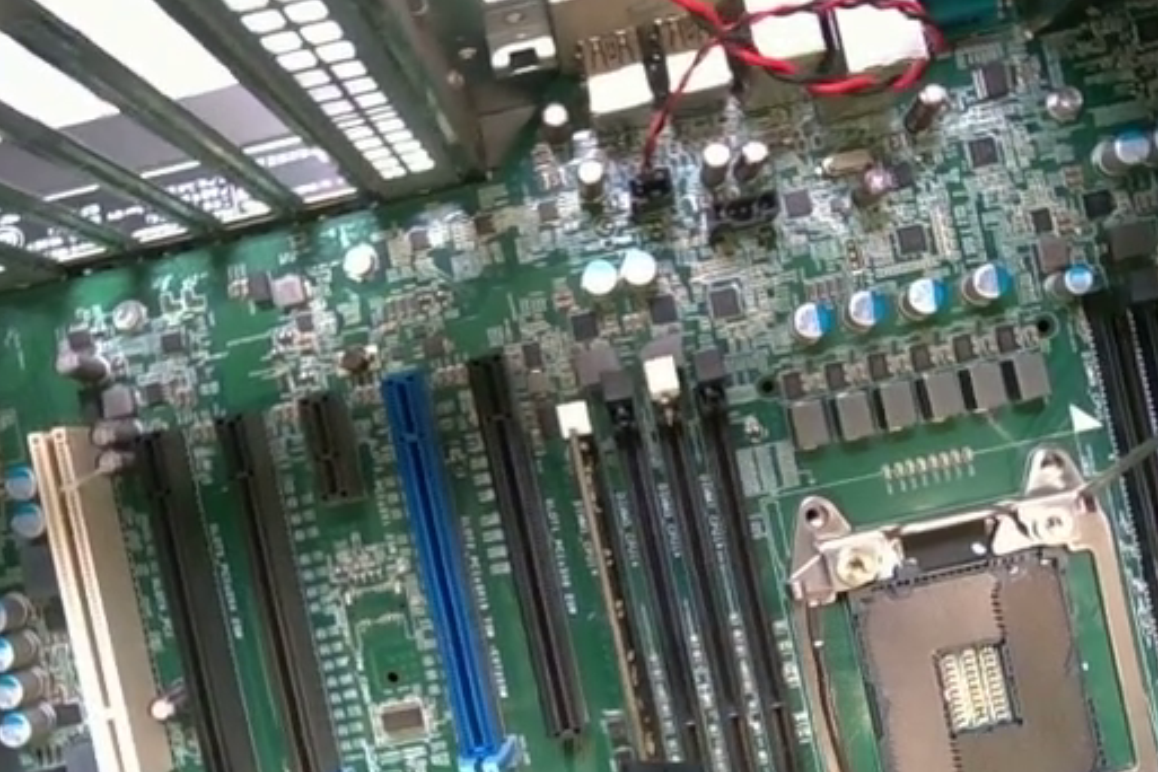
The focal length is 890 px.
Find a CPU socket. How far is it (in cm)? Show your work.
Pixel: (985, 685)
Endpoints: (821, 728), (1144, 662)
Apparent span = √((1144 − 821)² + (728 − 662)²) = 330 px
Physical span ≈ 7.8 cm
Depth = focal length × physical span ÷ apparent span = 890 × 7.8 ÷ 330 = 21.0 cm
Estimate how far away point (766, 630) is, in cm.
20.7
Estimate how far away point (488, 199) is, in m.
0.214
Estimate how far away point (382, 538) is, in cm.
21.5
